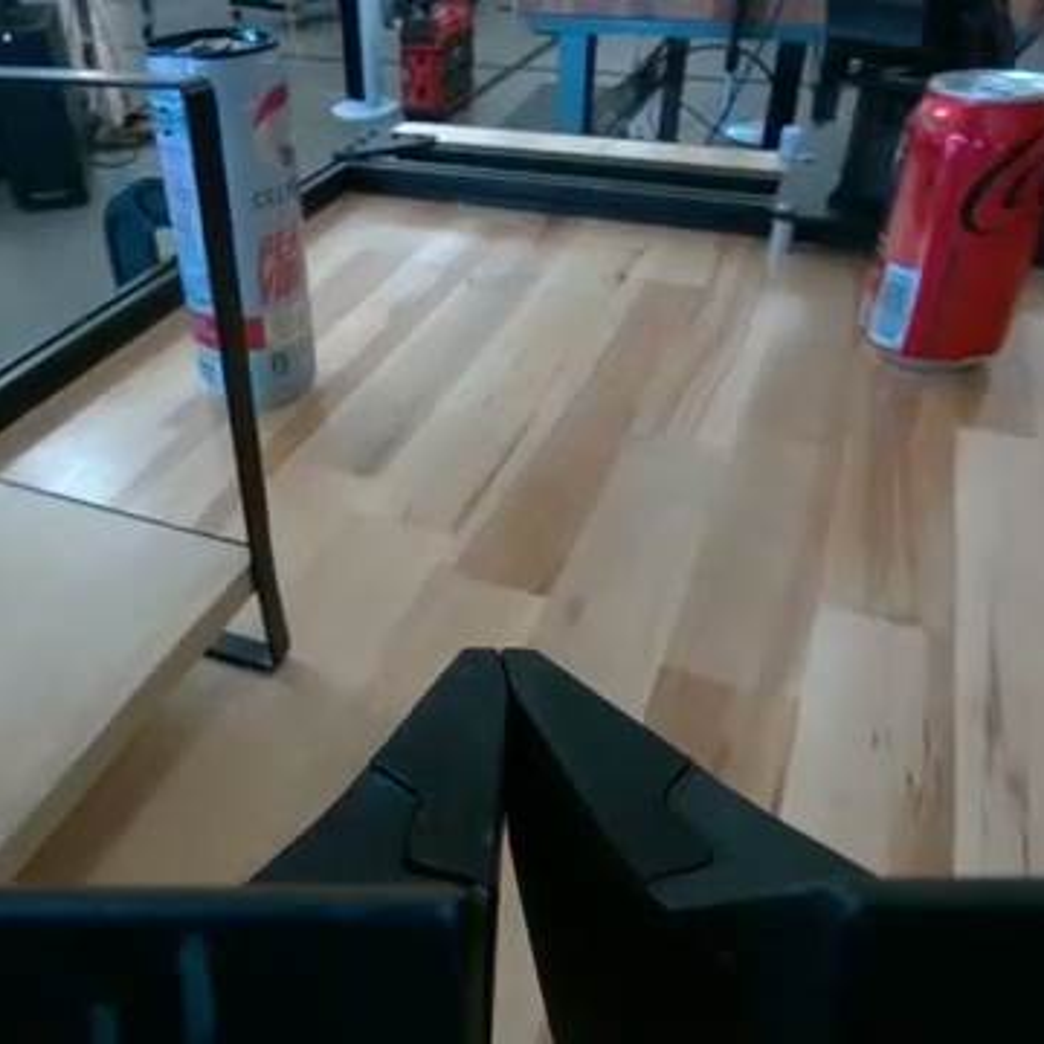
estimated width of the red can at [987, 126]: 0.06 m
